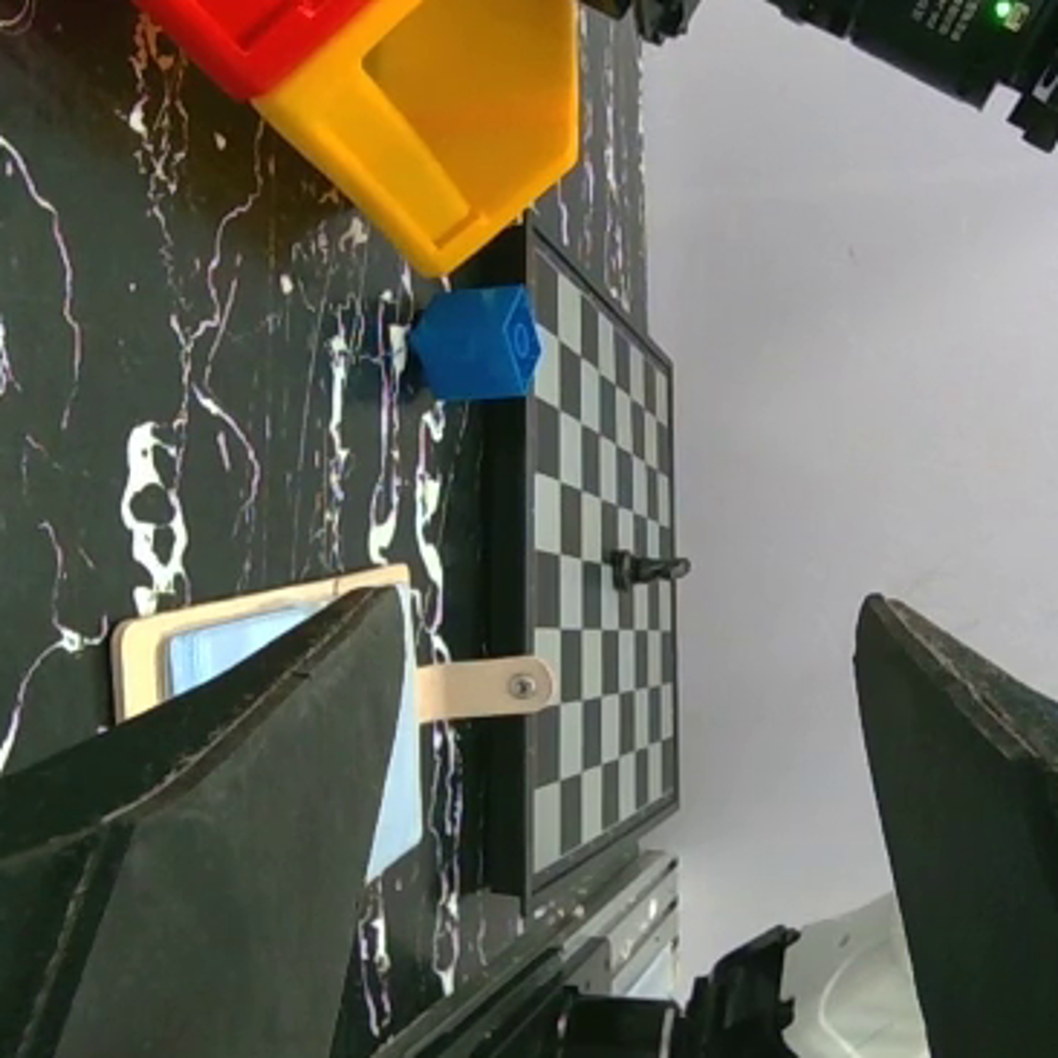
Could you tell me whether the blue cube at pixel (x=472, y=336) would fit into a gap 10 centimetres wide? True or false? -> True
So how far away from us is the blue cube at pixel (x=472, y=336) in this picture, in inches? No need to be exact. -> 17 inches
